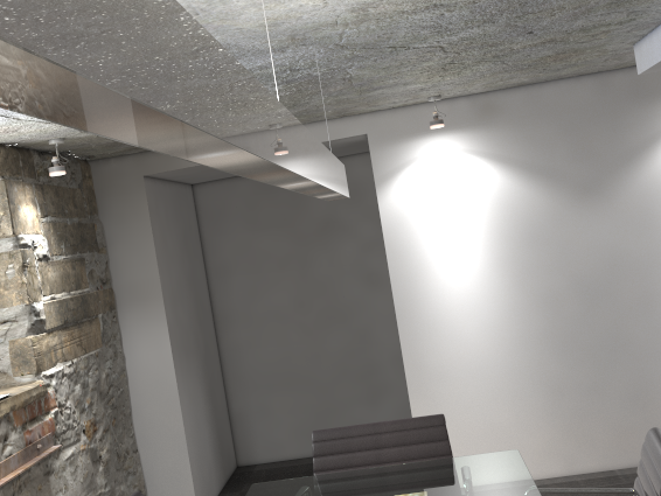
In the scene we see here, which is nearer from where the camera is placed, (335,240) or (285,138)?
(285,138)

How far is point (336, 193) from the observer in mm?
2912

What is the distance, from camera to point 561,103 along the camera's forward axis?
5695mm

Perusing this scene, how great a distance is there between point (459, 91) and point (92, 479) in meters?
2.72

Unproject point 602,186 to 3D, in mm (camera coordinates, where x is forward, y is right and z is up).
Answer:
(5692, 1466, 334)

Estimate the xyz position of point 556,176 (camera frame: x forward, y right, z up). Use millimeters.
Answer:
(5705, 1226, 387)

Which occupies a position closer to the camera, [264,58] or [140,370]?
[264,58]

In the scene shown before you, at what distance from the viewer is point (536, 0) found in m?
3.36

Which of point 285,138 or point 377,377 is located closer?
point 285,138

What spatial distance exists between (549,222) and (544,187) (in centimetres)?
19

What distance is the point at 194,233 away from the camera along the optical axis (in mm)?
7051

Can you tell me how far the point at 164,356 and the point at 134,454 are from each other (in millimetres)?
574

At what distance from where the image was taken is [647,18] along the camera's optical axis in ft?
13.4

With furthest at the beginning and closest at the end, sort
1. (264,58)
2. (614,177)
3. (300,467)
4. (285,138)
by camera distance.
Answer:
1. (300,467)
2. (614,177)
3. (264,58)
4. (285,138)

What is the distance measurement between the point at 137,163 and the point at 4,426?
2186 millimetres

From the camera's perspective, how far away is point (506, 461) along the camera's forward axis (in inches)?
131

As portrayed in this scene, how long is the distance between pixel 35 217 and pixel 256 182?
255 centimetres

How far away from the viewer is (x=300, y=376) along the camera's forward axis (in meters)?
7.20

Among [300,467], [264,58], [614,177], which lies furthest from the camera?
[300,467]

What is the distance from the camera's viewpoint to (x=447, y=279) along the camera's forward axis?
576 centimetres

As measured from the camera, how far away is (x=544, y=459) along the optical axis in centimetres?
575

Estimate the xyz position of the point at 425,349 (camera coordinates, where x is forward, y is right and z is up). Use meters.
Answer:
(5.78, 0.53, -0.56)

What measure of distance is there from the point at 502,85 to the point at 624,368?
1.67 m
